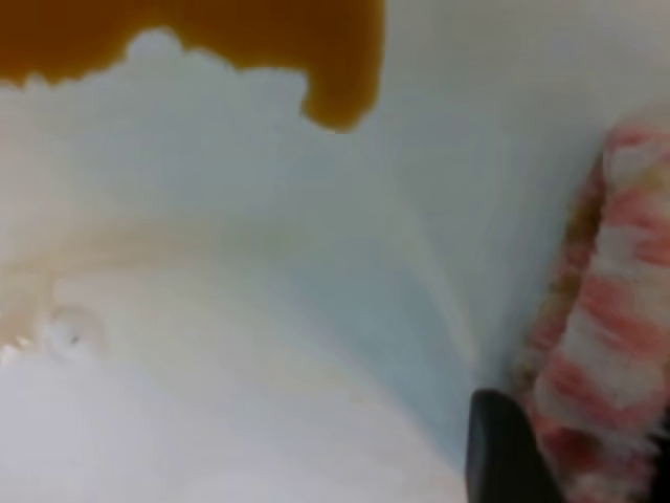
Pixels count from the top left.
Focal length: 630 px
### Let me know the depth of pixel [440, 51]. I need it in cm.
The camera is 11.6 cm from pixel [440, 51].

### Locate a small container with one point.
The camera can't see the small container from here.

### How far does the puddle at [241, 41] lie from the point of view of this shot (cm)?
I'd estimate 11.9 cm.

